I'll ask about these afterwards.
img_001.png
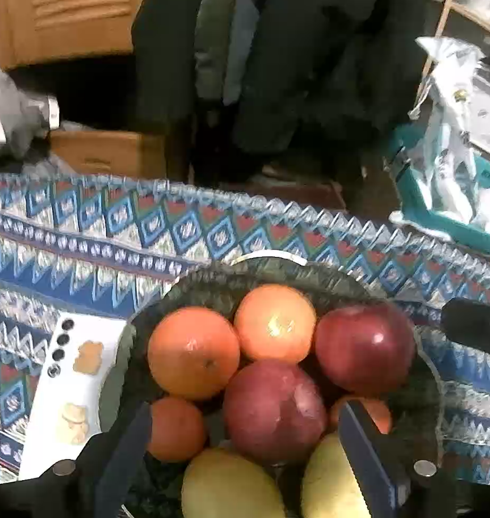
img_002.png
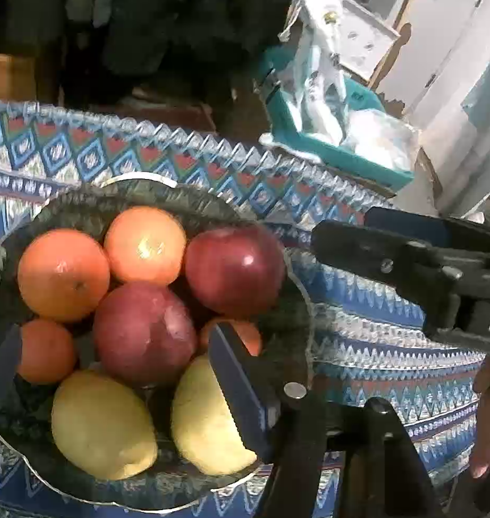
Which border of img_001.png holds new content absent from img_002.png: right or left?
Left.
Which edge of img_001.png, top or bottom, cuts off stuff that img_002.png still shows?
Bottom.
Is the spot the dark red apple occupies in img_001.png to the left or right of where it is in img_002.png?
Right.
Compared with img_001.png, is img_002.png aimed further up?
No.
